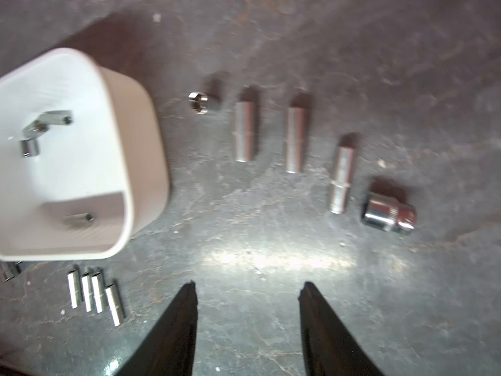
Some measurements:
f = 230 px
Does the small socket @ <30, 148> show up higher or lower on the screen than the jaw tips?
higher

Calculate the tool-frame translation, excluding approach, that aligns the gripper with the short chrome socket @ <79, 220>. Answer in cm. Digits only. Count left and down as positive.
[20.7, 9.4]

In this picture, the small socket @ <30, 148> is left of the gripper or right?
left

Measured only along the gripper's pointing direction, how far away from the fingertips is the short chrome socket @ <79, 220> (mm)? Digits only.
163

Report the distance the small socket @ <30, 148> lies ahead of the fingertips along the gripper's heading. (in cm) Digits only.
21.1

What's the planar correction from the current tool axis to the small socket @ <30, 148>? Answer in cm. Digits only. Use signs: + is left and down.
[28.0, 2.5]

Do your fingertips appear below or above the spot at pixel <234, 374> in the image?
above

